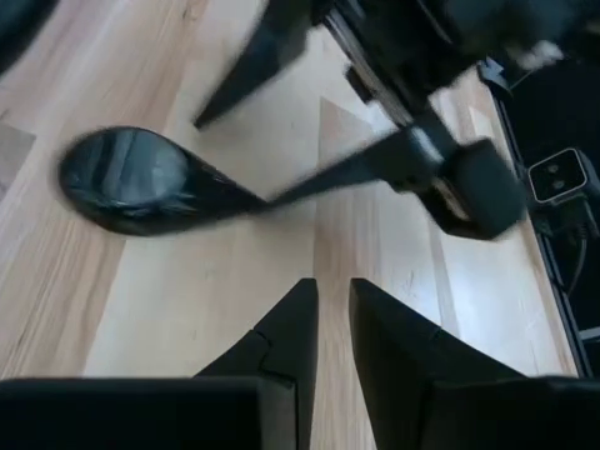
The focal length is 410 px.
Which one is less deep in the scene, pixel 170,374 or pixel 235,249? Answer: It's pixel 170,374.
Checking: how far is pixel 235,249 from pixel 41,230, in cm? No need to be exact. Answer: About 8 cm, straight-line.
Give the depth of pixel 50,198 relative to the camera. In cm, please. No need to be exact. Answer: Close to 15 cm.
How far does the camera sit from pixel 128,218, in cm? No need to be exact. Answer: 16 cm or so.
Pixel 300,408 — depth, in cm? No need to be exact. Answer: 6 cm.
